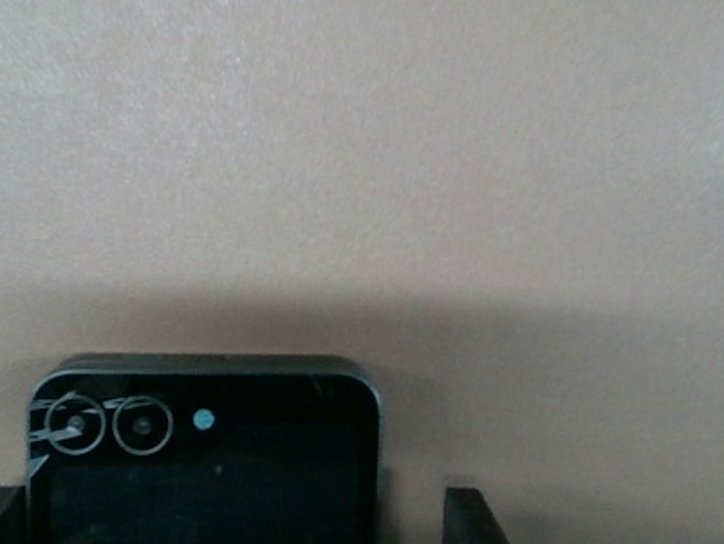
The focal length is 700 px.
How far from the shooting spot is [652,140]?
0.162m

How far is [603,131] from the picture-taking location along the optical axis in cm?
16.0

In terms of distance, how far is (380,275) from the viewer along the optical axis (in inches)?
6.12

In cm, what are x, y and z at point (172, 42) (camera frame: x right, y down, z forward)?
(-4.0, -4.9, 14.3)

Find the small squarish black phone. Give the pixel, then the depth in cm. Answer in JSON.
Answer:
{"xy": [206, 512], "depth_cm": 13.6}

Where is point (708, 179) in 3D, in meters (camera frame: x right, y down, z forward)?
(0.077, -0.021, 0.165)

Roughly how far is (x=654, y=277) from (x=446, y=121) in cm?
5.9

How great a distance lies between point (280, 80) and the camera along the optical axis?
14.8cm

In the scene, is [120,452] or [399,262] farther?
[399,262]

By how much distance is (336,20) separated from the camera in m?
0.148

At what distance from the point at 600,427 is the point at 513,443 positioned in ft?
0.067

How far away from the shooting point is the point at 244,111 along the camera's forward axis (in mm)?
147

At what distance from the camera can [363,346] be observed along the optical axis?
15.6cm

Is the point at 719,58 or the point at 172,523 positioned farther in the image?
the point at 719,58

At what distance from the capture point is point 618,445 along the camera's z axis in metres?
0.168

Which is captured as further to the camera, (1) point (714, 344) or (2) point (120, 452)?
(1) point (714, 344)

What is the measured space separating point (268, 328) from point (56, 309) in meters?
0.046

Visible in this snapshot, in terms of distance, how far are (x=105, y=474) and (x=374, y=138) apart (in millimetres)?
88
